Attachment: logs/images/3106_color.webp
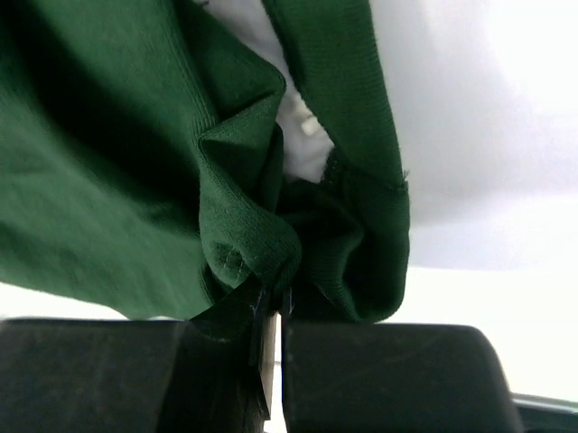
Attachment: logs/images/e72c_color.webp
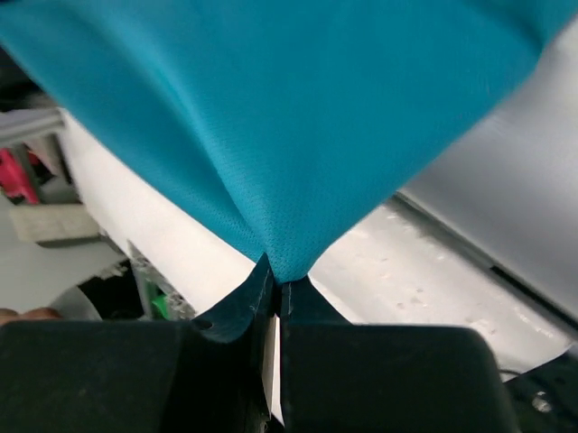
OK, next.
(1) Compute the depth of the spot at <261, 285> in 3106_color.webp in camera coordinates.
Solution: 0.103 metres
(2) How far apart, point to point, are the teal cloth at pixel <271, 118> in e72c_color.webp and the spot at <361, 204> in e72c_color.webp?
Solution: 0.050 metres
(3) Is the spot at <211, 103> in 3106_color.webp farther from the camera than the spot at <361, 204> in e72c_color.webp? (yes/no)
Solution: no
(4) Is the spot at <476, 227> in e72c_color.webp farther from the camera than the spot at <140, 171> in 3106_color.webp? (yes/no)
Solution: yes
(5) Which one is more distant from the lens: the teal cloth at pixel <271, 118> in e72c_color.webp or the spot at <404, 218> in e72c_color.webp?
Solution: the spot at <404, 218> in e72c_color.webp
